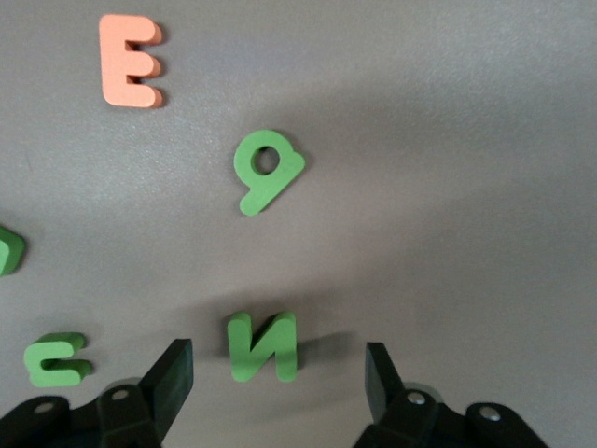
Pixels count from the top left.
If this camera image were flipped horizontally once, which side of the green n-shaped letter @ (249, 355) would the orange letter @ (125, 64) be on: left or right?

Right

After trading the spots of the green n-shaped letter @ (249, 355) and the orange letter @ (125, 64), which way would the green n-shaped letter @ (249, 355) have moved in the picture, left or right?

Left

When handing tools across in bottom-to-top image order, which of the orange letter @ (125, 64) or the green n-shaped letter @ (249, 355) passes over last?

The orange letter

